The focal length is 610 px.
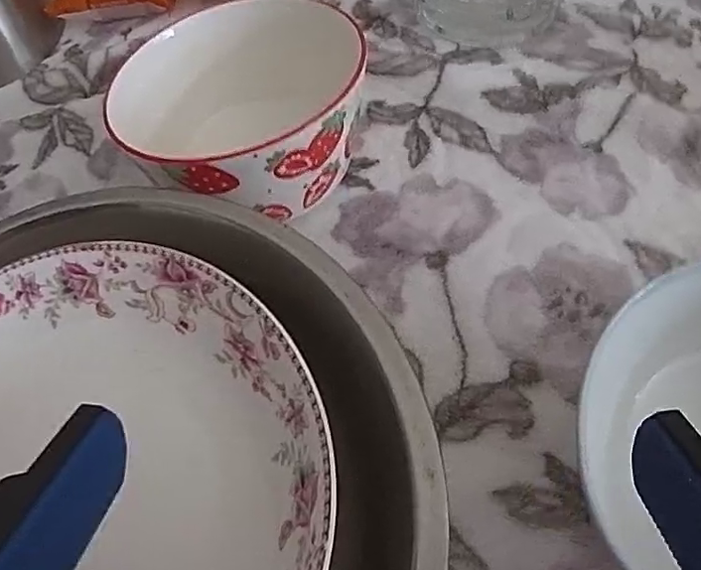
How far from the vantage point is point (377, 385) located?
0.158 metres

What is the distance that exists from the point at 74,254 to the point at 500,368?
158 millimetres

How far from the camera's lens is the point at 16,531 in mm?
73

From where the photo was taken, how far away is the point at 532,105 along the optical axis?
0.282 meters

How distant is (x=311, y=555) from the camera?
13.8cm

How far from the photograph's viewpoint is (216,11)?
0.268 meters

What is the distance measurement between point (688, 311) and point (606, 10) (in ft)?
0.786

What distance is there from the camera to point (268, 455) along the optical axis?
172mm

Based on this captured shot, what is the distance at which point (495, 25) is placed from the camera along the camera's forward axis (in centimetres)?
31.1

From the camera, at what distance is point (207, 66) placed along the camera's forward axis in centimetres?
28.2

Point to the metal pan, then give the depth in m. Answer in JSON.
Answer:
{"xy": [393, 416], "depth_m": 0.152}

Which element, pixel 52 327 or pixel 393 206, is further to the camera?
pixel 393 206

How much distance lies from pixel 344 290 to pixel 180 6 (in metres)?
0.304

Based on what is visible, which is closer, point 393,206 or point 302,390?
point 302,390

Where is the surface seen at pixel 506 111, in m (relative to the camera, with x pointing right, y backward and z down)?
(0.077, -0.284, -0.084)

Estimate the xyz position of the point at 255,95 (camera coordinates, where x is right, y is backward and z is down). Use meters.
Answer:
(-0.049, -0.301, -0.096)

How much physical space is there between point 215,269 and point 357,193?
100mm
